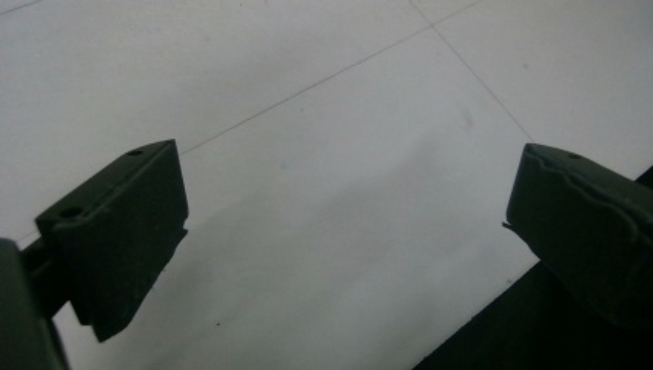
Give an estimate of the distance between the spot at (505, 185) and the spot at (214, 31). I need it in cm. 13.7 centimetres.
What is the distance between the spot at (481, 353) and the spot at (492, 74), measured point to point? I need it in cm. 11.7 centimetres.
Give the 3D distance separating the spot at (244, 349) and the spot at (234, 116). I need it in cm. 8.3 centimetres.
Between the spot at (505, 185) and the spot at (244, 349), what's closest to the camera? The spot at (244, 349).
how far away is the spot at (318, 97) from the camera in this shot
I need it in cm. 13.7 centimetres.
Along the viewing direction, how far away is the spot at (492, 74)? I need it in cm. 15.2 centimetres.
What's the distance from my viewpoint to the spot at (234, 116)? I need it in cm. 13.1 centimetres.
